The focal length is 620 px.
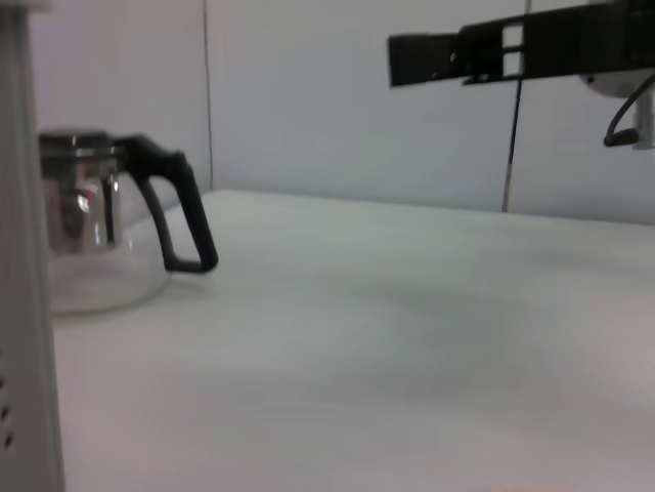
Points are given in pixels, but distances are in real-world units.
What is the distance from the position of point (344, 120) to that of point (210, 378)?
19.29 inches

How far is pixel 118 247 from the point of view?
1.553 feet

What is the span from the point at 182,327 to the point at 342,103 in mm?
438

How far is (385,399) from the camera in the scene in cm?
34.9

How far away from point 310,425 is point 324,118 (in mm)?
534

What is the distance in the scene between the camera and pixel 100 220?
1.496 ft

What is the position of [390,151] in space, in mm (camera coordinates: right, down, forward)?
(86, -124, 779)

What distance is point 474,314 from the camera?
0.463 metres

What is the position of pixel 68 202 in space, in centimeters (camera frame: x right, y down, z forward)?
(-17.7, -3.4, 43.9)

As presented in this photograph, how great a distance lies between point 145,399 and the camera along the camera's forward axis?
0.345m

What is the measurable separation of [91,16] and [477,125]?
16.99 inches

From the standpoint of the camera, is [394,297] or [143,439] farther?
[394,297]

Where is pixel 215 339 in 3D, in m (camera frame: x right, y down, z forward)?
(-0.070, 0.059, 0.415)

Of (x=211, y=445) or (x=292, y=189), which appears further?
(x=292, y=189)

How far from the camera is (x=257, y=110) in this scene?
81.3 cm

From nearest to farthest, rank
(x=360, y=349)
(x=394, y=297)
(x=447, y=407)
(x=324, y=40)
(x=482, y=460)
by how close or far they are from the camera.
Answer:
1. (x=482, y=460)
2. (x=447, y=407)
3. (x=360, y=349)
4. (x=394, y=297)
5. (x=324, y=40)

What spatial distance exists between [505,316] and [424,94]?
37.0 cm

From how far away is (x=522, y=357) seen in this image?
400mm

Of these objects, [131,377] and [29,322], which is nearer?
[29,322]

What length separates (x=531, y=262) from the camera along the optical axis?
0.575 metres

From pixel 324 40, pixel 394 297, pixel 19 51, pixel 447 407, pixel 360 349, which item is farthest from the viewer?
pixel 324 40

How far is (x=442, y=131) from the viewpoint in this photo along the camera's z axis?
0.753 meters
